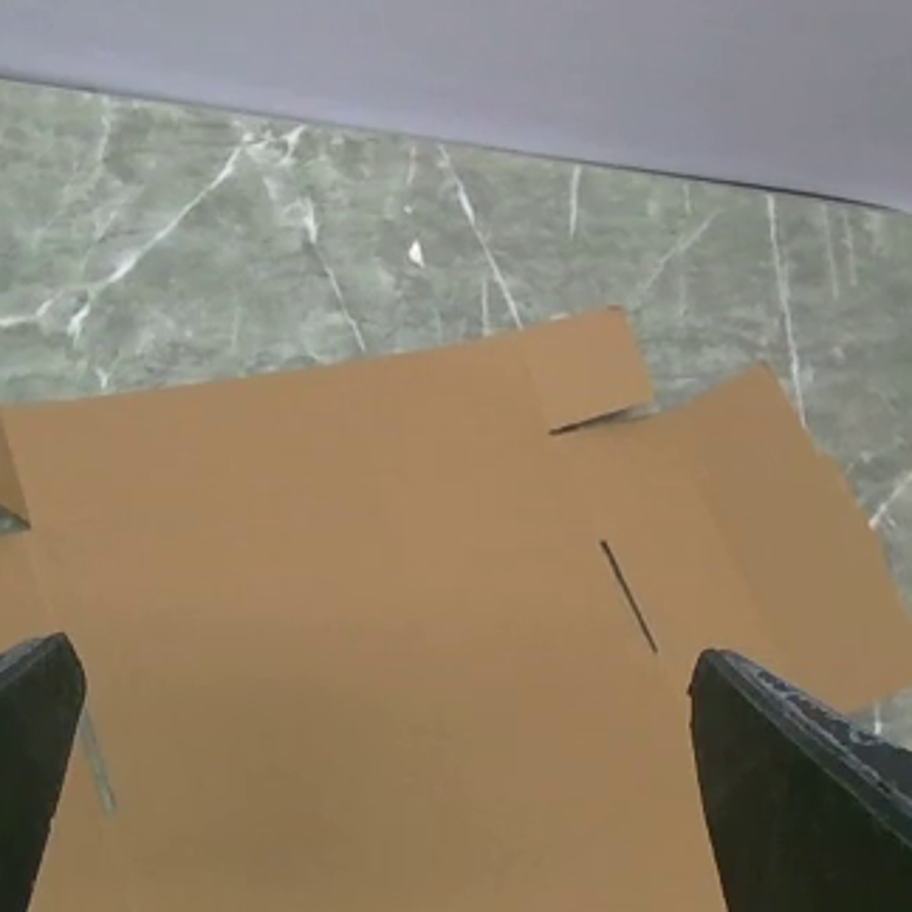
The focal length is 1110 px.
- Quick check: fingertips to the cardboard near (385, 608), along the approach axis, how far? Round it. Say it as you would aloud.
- Twenty centimetres
